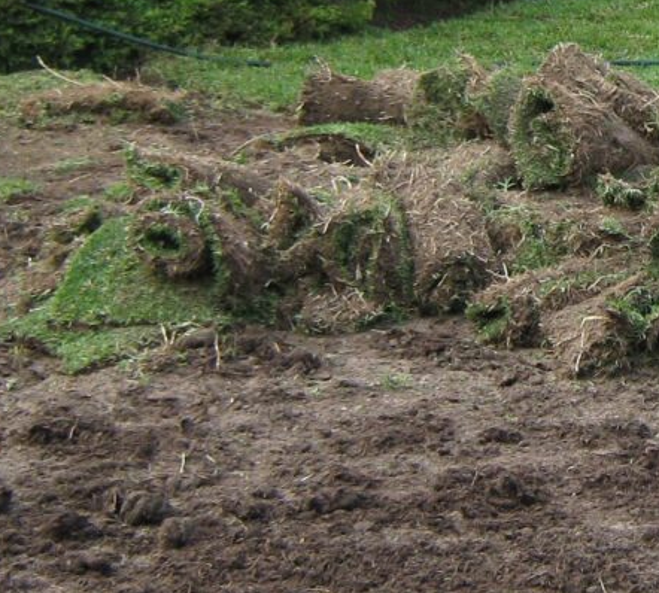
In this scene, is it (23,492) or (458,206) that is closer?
(23,492)

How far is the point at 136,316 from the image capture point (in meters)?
6.16

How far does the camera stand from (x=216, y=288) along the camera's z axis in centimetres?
614

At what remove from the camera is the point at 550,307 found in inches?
238

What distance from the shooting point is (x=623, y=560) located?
456 cm

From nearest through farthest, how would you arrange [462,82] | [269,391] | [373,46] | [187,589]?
[187,589], [269,391], [462,82], [373,46]

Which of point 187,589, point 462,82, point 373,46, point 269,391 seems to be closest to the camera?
point 187,589

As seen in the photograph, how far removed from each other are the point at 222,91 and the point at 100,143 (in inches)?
45.6

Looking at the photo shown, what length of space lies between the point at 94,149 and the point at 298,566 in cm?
400

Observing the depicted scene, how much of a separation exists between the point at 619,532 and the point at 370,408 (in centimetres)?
103

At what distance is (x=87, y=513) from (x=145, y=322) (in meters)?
1.36

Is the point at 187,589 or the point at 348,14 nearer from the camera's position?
the point at 187,589

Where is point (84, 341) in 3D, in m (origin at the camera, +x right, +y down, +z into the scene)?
(-0.75, 0.14, 6.06)

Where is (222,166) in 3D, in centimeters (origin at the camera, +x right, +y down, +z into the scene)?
(-36, -43, 654)

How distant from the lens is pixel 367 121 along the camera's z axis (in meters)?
8.05

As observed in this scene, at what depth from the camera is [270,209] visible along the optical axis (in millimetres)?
6363

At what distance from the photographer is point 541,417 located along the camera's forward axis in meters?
5.47

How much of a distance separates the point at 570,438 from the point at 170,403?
1.14 meters

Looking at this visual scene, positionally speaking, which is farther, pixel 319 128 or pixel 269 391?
pixel 319 128

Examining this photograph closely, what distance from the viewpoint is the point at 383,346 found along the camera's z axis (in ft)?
19.9

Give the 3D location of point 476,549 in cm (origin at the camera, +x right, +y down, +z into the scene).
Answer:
(34, 59, 464)

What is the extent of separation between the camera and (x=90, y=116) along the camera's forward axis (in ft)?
28.4

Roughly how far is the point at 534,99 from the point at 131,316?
5.70 feet
